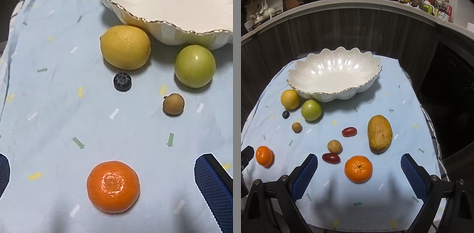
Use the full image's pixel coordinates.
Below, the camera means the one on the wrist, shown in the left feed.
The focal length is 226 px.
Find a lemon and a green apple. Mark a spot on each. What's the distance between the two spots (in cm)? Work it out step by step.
Lemon: pixel (125, 47), depth ≈ 24.6 cm
Green apple: pixel (195, 65), depth ≈ 22.4 cm
Offset across the image ≈ 7.6 cm
Depth offset = 24.6 − 22.4 = 2.2 cm
Total distance = √(offset across the image² + depth offset²) = √(7.6² + 2.2²) = 7.9 cm
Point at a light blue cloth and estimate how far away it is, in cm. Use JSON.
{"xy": [67, 120], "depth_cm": 24.8}
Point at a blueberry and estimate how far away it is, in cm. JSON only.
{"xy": [122, 82], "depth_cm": 25.8}
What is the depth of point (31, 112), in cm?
25.9
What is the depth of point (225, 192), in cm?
7.2
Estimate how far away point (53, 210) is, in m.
0.190
